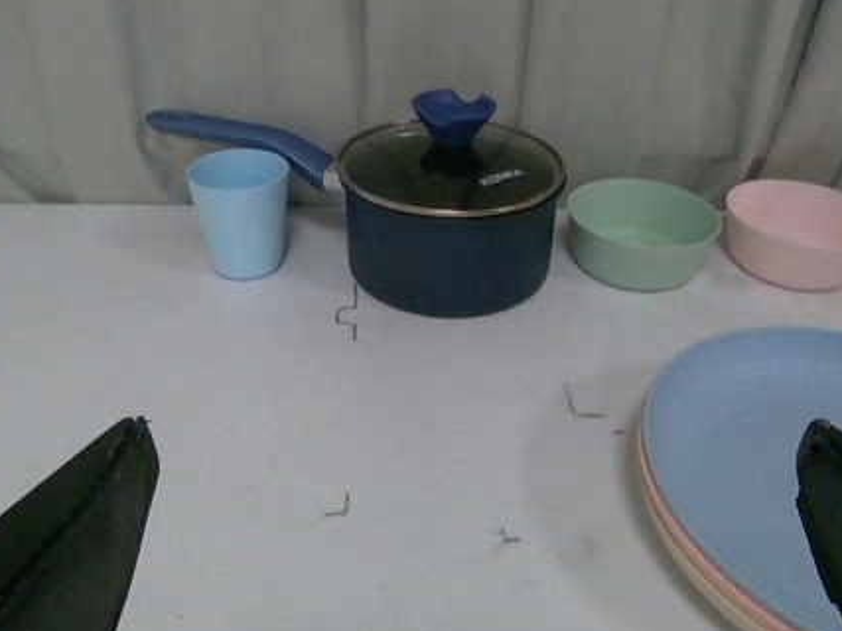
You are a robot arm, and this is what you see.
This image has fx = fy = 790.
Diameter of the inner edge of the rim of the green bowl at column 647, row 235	10.6 centimetres
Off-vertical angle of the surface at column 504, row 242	4°
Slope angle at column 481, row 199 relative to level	6°
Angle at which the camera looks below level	35°
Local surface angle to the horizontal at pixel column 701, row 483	8°
